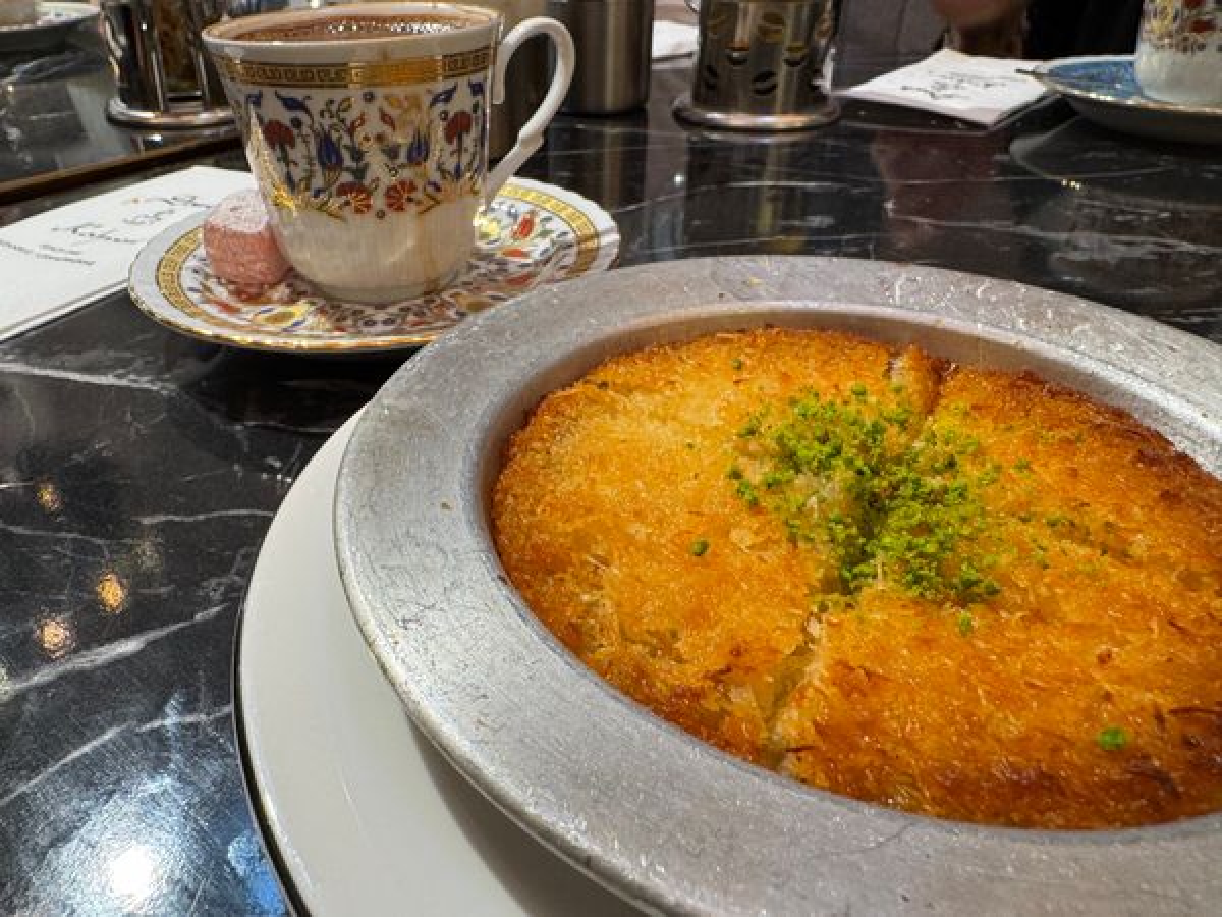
> Length of the straight line joining the cup handle at <548, 102> and the chopped pistachio garnish at <876, 494>? Tell me briefly.
Close to 0.145 meters.
> I'm trying to tell which is farther from the camera, the decorative saucer at <349, 327> or the chopped pistachio garnish at <876, 494>. Answer in a sentence.
The decorative saucer is further away.
> how much further is the cup handle at <548, 102> than point <60, 679> from the cam
Answer in a sentence.
My estimate is 0.106 meters.
> Give me the direct distance from point <60, 679> to the decorative saucer at <349, 327>. Answer in a sentence.
It comes to 0.097 meters.
> depth from camera for point <752, 424>
Answer in a sentence.
It's roughly 0.219 meters from the lens.
> Report the point-to-point distance between point <752, 424> and point <249, 528>. Tell me briefly.
About 0.092 meters, straight-line.
> In this picture, how far from the camera is point <249, 528>? Answer in a sentence.
It's roughly 0.229 meters from the lens.
